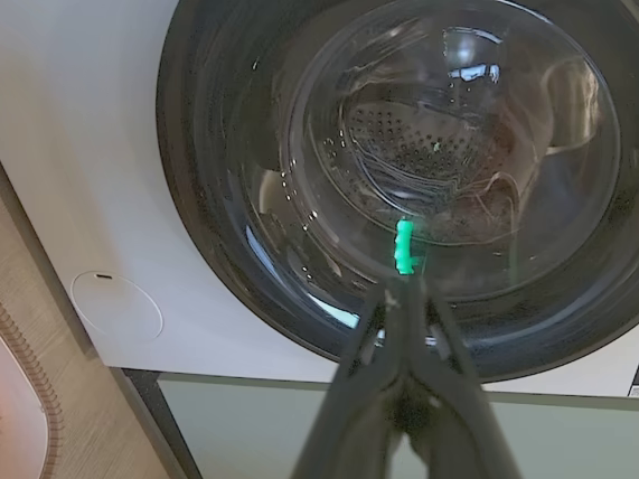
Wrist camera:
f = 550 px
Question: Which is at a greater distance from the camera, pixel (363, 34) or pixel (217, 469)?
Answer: pixel (217, 469)

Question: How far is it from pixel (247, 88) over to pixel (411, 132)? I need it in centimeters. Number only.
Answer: 14.2

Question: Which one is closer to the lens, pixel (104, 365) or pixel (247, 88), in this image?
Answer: pixel (247, 88)

